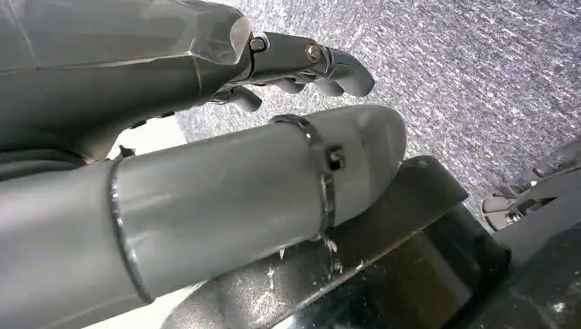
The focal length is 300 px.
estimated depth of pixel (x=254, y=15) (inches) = 21.2
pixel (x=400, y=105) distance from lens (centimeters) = 41.2
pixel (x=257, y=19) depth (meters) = 0.536
